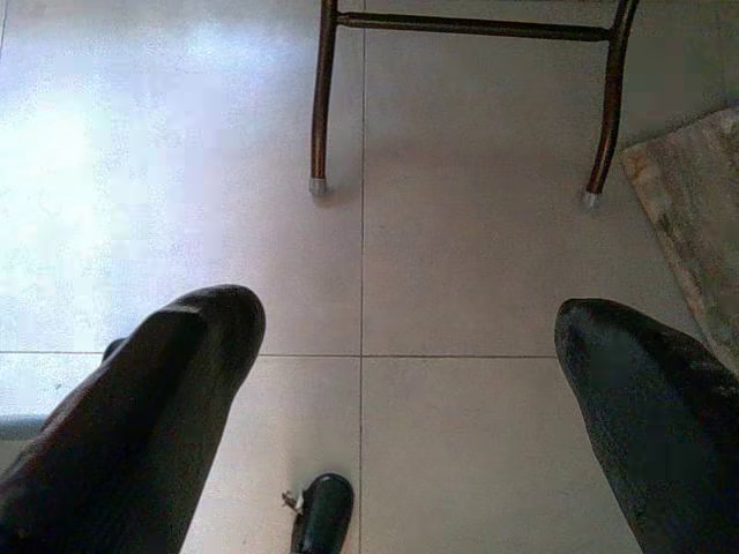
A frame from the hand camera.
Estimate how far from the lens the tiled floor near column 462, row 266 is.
25.5 in

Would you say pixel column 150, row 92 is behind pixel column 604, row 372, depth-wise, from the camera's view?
yes

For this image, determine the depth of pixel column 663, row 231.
25.8 in

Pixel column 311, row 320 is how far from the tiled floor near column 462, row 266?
8.7 in

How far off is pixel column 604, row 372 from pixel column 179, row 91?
29.3 in

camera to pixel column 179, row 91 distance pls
27.2 in

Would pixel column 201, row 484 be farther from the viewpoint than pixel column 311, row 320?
no

